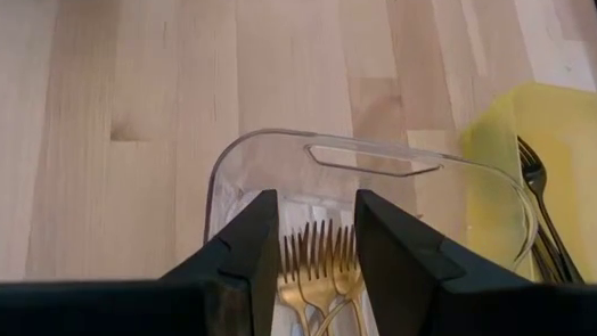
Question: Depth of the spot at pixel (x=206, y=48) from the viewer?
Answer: 29.5 cm

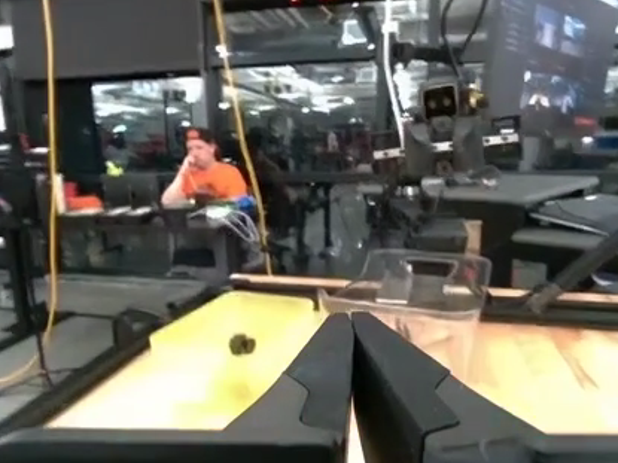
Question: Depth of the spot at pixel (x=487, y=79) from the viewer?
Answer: 97.9 cm

